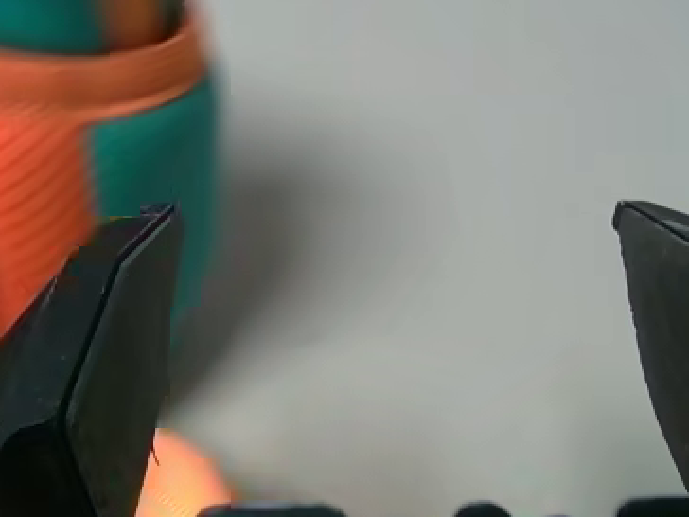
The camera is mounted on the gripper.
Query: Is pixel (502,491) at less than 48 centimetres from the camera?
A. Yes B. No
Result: A. Yes
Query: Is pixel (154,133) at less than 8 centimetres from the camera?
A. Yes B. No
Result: B. No
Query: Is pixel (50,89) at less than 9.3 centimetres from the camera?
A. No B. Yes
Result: A. No
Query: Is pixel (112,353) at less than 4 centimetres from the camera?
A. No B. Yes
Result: A. No
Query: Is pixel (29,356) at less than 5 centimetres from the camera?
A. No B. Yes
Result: A. No
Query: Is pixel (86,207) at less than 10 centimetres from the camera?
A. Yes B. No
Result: B. No
